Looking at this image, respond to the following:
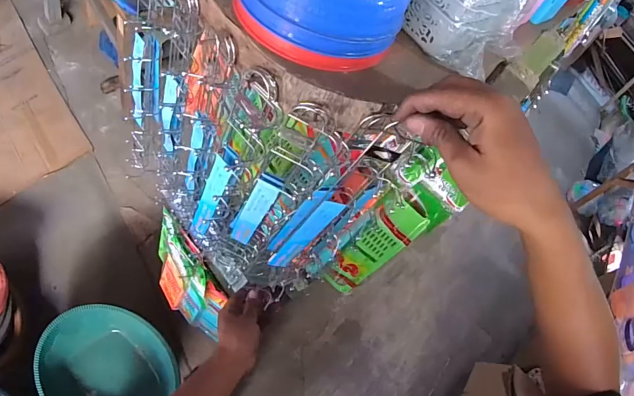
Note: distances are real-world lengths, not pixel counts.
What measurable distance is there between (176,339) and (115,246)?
0.457 meters

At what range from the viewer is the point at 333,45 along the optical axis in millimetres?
303

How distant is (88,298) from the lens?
1.213 metres

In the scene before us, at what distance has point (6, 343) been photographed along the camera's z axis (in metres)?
0.851

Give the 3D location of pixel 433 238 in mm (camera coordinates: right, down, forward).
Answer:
(553, 204, 1859)

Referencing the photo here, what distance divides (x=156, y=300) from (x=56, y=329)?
0.562 meters

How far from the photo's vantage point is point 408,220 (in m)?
0.501

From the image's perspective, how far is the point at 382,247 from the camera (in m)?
0.564

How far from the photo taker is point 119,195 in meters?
1.388

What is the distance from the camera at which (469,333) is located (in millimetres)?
1663

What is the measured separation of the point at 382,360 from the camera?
59.78 inches

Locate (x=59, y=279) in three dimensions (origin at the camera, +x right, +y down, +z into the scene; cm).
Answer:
(-88.9, 32.1, 118.6)

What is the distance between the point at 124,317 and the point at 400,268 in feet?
3.831

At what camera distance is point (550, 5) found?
47.2cm

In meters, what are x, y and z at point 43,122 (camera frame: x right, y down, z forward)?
(-1.126, -0.274, 1.362)
